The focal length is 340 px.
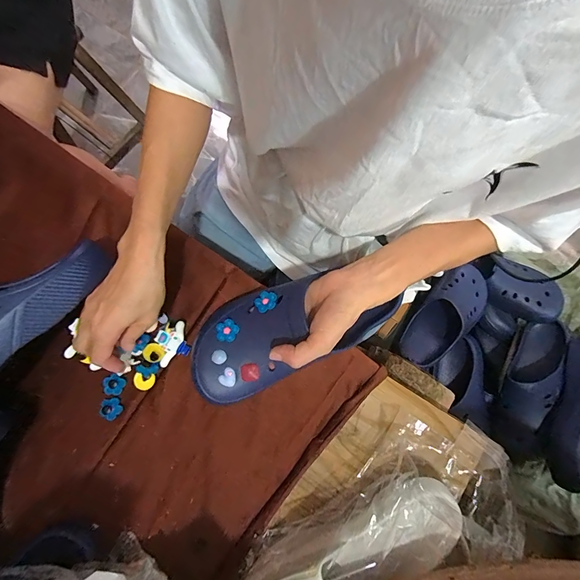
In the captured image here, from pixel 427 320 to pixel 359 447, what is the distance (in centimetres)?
36.1

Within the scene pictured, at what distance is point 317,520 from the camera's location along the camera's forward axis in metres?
0.379

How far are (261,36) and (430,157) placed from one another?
15.2cm

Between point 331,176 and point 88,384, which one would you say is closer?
point 331,176

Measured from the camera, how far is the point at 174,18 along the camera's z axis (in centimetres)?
29.2

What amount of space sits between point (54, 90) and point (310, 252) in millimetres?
516

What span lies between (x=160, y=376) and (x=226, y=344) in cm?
11.3

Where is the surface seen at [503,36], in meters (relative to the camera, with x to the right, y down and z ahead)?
(0.100, -0.119, 0.158)

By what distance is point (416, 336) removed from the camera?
684 millimetres

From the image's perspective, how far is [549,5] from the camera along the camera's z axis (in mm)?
144

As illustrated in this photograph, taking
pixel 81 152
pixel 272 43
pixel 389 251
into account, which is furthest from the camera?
pixel 81 152

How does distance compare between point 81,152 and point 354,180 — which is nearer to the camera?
point 354,180

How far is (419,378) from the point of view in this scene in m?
0.461

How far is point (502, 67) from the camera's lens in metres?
0.172

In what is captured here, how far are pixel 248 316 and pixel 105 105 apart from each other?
46.82 inches

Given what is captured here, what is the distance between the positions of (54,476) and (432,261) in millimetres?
488

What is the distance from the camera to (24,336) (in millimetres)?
329

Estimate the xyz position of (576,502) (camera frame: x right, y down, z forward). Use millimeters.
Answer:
(631, 468, 744)

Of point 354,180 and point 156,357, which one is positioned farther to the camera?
point 156,357

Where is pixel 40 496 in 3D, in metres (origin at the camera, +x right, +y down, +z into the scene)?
(-0.286, 0.237, 0.389)

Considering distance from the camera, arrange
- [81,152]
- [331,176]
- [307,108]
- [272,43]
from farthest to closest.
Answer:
1. [81,152]
2. [331,176]
3. [307,108]
4. [272,43]

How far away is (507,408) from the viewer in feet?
2.469

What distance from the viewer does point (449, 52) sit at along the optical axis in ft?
0.556
